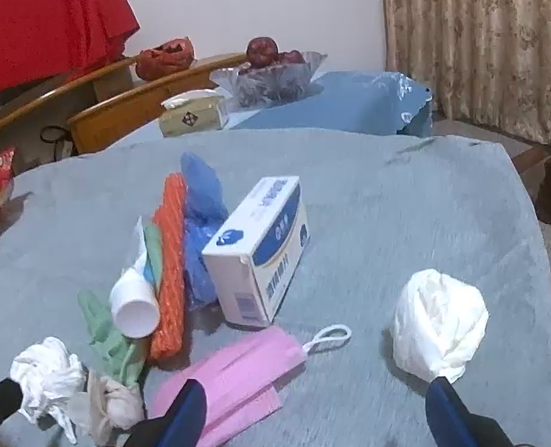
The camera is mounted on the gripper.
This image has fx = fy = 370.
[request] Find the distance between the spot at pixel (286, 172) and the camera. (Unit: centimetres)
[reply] Approximately 42.4 centimeters
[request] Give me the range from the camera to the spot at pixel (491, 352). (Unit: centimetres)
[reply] Approximately 15.8 centimeters
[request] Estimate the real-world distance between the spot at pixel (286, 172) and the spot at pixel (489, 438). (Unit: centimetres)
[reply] Approximately 37.8 centimeters
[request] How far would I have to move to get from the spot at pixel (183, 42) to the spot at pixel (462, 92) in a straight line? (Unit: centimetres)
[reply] Approximately 162.5 centimeters
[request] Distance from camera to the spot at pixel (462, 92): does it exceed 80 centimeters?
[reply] Yes
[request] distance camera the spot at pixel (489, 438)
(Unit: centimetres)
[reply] Approximately 6.4 centimeters
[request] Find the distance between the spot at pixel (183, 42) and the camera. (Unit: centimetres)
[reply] Approximately 138.6 centimeters
